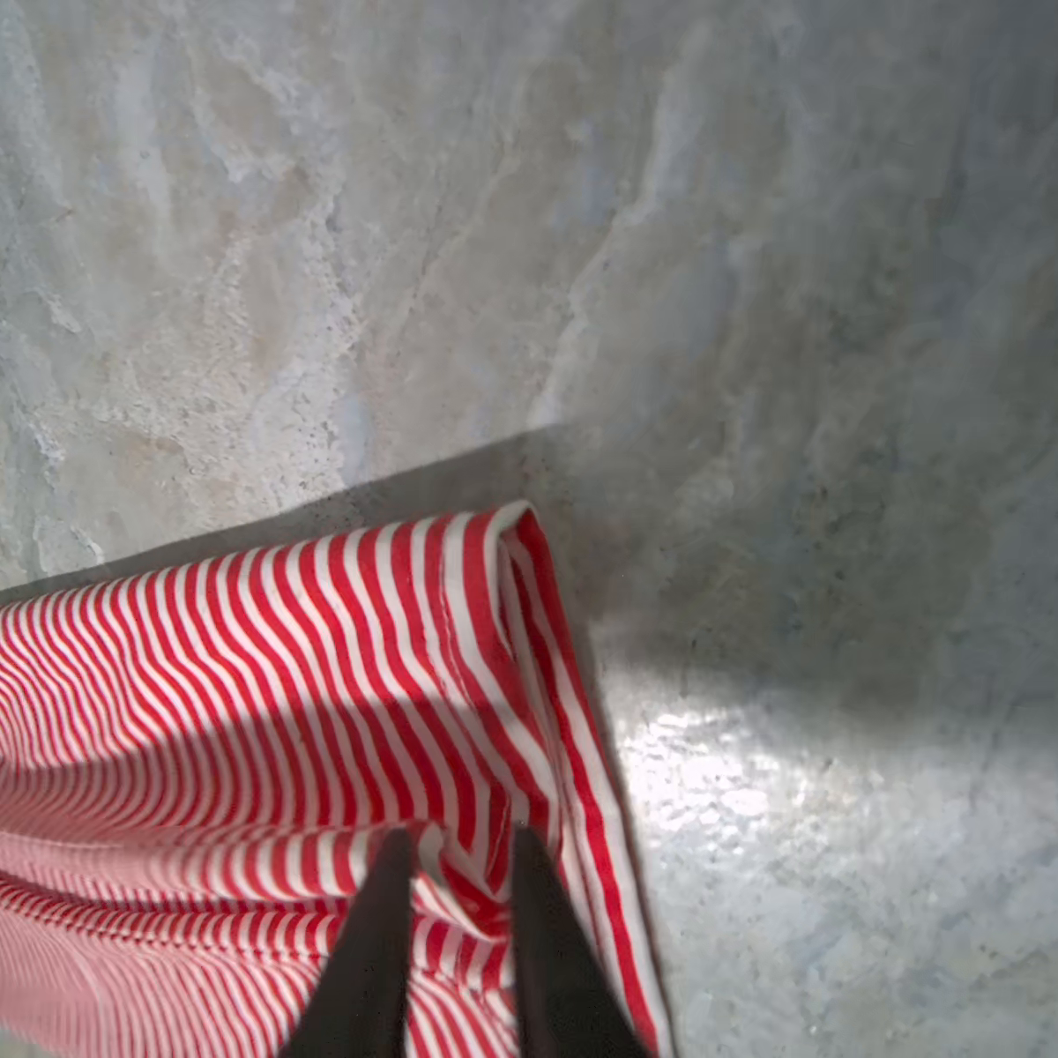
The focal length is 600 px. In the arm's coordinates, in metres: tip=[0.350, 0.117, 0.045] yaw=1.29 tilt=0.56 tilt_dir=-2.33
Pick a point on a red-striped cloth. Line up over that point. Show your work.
Red-striped cloth: at (154, 751)
Spot straight below the gripper: (513, 766)
Gap right in the image ≈ -0.120 m
Gap up in the image ≈ -0.036 m, ignoring height (the point only appears above the landing spot because of the viewpoint)
Image right, in the arm's axes = (cos(yaw), sin(yaw)) = (cos(1.29), sin(1.29)) = (0.277, 0.961)
Image up, in the arm's axes = (-sin(yaw), cos(yaw)) = (-0.961, 0.277)
Move = gap right × image right + gap up × image up = -0.120 × (0.277, 0.961) + (-0.036) × (-0.961, 0.277) = (0.001, -0.125) m
New position = tip + move = (0.350, 0.117) + (0.001, -0.125) = (0.351, -0.008) m
Distance to move = √(0.001² + (-0.125)²) = 0.125 m
Lined up before moving (within 0.02 m)? 0.125 ≥ 0.02, so no
